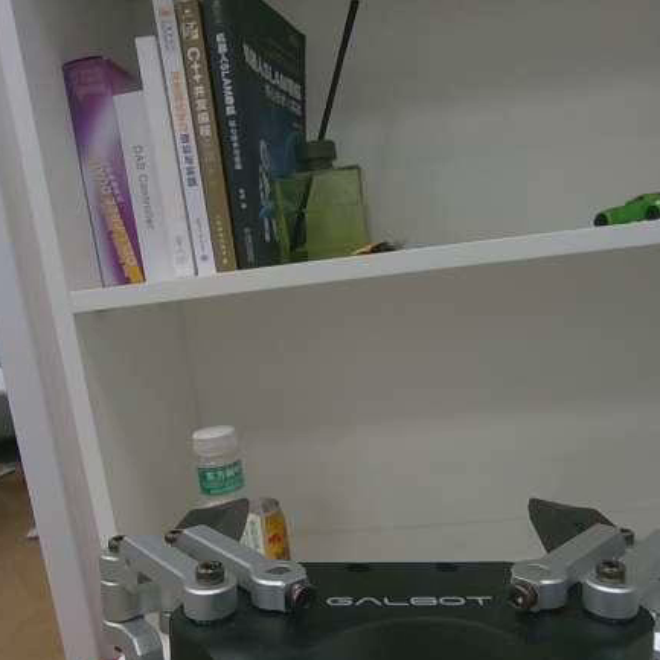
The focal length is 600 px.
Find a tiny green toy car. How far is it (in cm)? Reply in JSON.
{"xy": [656, 205], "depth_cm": 50.0}
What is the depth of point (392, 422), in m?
0.754
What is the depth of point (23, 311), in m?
0.775
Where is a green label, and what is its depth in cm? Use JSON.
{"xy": [215, 479], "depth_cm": 54.8}
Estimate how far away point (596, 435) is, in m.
0.732
